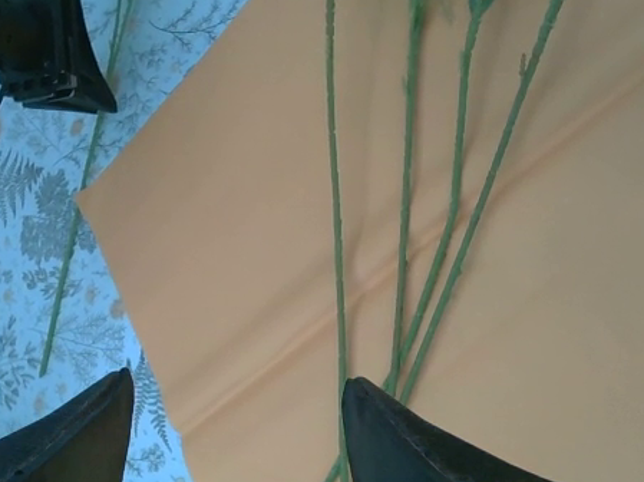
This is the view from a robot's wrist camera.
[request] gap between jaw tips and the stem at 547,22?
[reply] approx 0.320 meters
